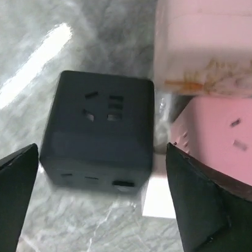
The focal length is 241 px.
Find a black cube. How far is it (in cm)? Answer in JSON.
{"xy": [99, 128], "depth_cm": 12.7}
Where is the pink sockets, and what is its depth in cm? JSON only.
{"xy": [239, 146], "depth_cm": 12.8}
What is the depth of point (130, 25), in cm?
16.1
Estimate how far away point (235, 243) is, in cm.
6.6
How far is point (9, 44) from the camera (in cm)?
17.4
